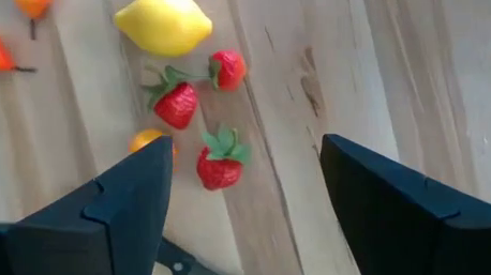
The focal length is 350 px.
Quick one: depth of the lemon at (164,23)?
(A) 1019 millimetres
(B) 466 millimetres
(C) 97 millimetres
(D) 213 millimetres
D
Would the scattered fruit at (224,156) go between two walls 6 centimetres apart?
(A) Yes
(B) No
A
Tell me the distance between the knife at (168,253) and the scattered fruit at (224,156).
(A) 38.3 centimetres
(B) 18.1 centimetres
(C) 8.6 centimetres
C
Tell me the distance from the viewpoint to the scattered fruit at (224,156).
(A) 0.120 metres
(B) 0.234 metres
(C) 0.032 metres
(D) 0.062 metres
B
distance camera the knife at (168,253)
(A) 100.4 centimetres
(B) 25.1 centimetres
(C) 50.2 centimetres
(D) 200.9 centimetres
B
